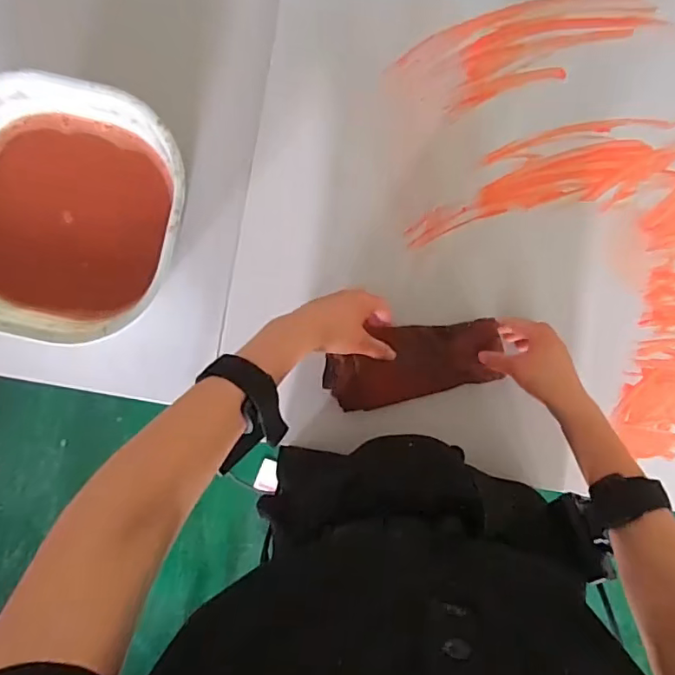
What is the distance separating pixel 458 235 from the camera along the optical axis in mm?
556

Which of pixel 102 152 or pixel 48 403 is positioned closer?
pixel 102 152

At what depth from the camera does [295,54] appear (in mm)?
585

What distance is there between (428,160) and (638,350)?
308 mm

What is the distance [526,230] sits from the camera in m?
0.540

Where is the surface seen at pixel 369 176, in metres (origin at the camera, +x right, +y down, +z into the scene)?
(0.038, -0.169, 0.568)

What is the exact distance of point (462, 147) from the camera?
55.7cm

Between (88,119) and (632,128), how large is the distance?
21.86 inches

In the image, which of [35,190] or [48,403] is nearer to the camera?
[35,190]

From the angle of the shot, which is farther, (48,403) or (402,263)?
(48,403)

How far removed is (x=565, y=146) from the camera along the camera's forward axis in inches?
21.79

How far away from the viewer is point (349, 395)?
1.814 ft

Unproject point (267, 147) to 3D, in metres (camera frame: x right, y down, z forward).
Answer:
(-0.069, -0.201, 0.592)

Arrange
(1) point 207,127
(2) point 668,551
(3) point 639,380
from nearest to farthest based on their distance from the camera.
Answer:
(2) point 668,551 → (3) point 639,380 → (1) point 207,127

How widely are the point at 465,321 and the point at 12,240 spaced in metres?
0.447

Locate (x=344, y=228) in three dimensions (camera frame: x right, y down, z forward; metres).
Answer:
(0.013, -0.117, 0.582)

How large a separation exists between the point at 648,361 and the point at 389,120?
382 mm

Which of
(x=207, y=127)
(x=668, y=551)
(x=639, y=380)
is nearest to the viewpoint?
(x=668, y=551)

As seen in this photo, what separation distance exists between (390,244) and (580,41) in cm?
29.8

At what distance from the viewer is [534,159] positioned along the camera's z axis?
55.2 centimetres

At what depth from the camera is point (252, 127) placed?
595 mm

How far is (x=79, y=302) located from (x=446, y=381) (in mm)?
376

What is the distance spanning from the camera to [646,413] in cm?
53.5
